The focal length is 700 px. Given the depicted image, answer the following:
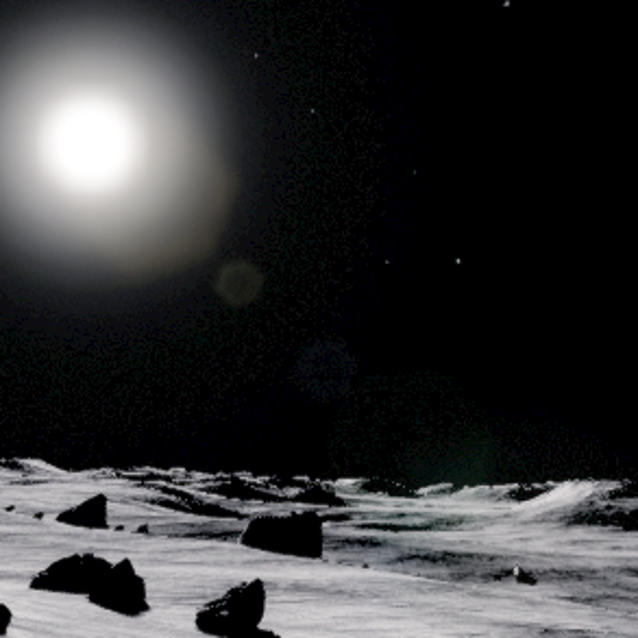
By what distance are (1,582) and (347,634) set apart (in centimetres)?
2754

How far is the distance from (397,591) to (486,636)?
1776 centimetres

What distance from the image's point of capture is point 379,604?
4136cm

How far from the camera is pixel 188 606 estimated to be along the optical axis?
36.6 m

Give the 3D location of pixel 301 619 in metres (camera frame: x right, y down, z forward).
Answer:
(-1.02, 15.06, 34.11)

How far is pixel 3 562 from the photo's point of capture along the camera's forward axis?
60.2 meters

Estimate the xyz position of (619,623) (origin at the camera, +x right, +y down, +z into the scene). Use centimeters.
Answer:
(1810, 1898, 4363)

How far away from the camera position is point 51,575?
4222 cm

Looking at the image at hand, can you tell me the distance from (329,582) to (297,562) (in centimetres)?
2319

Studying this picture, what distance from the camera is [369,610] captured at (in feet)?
127

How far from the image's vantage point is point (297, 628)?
30.7 metres

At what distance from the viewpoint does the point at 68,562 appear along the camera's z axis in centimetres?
4355

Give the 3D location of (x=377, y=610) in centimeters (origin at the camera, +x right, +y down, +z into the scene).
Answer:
(307, 1653, 3881)

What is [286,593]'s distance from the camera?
45043 mm

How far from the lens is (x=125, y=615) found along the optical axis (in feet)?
91.0
